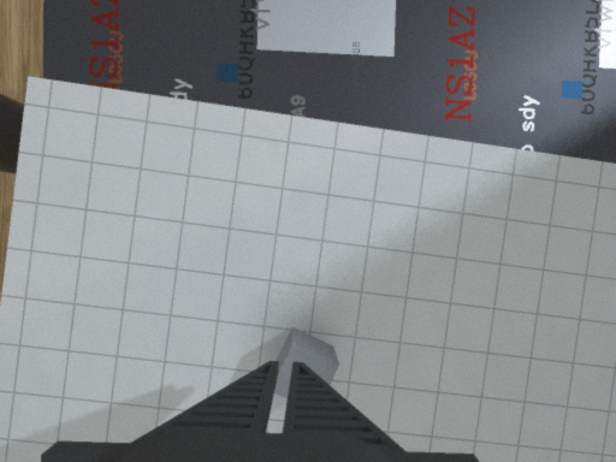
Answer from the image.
Q: Quick one: the block at (308, 354) nearer the lens than the spot at (446, 23)?
A: Yes.
Q: The spot at (137, 368) is how far from the camera? A rough figure will do.
A: About 21 cm from the camera.
Q: distance from the block at (308, 354) to the spot at (348, 363)? A rough figure will do.
A: About 4 cm, straight-line.
Q: Checking: how far is the spot at (446, 23) from the spot at (137, 368)? A rough figure will do.
A: roughly 30 cm
